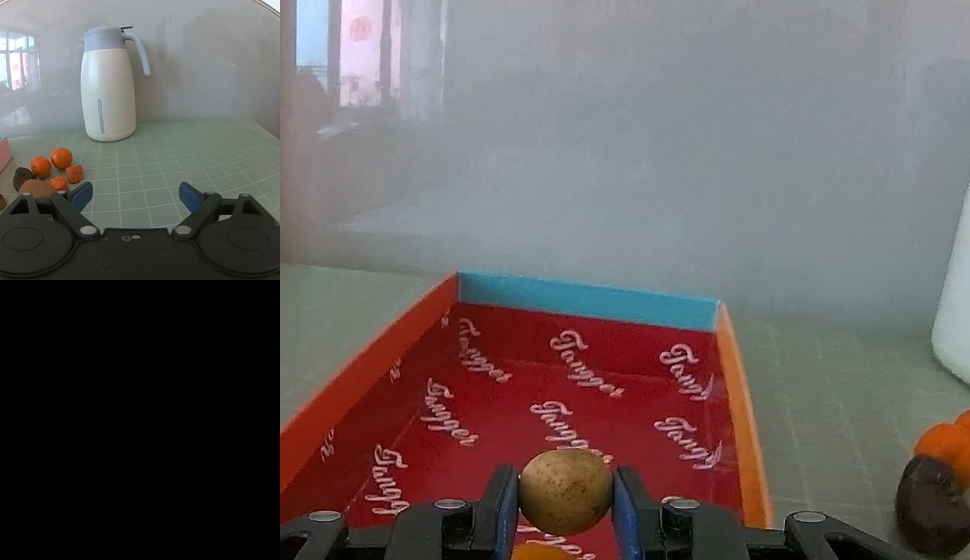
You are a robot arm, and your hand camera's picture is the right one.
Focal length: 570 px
Operator: How far from the camera would you say the small brown fruit at pixel [565, 491] is? Give it in inches.
Robot: 4.8
Operator: camera to the surface at [788, 374] distance pls
Give it in inches.
Robot: 15.0
Operator: how far away is the red box at pixel [430, 419] from the camera in this shot
Give it in inches.
Robot: 11.2
Operator: How far does the surface at [953, 278] lie from the point of view of this shot? Give it in inches.
Robot: 15.9
Operator: depth of the surface at [542, 496]
Give it in inches.
Robot: 4.8
